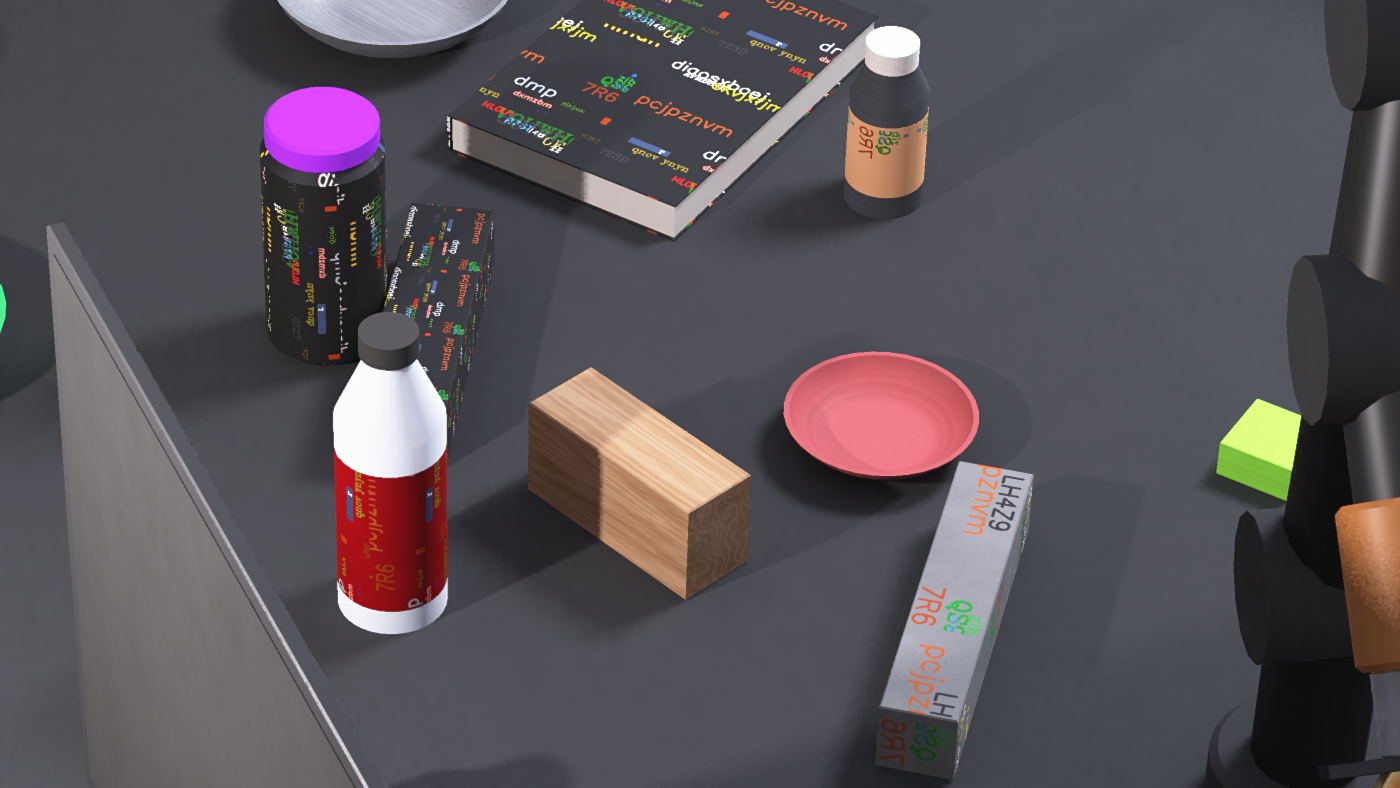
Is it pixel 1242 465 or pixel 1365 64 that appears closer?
pixel 1365 64

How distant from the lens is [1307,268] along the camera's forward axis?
2063 mm

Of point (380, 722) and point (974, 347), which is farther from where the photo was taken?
point (974, 347)

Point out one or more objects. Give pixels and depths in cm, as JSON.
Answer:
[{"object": "bottle", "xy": [887, 127], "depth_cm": 269.1}]

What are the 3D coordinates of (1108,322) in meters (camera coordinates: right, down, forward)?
(0.225, -0.039, 2.664)

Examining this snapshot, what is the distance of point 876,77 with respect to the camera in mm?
2682

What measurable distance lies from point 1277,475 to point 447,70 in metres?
0.584

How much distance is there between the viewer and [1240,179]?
277.0cm

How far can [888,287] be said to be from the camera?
8.802 feet

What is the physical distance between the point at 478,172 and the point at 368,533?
39.9 centimetres

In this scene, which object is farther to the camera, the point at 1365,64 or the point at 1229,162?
the point at 1229,162

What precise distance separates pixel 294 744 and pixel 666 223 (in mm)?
925

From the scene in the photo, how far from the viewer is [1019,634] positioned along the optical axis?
246.3 cm

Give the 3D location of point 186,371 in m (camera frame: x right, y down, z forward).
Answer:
(-0.277, -0.012, 2.608)

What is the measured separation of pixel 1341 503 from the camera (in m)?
2.207

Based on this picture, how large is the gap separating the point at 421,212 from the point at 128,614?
2.181 ft

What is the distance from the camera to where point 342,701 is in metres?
2.410

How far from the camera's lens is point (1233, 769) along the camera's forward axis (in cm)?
233.9
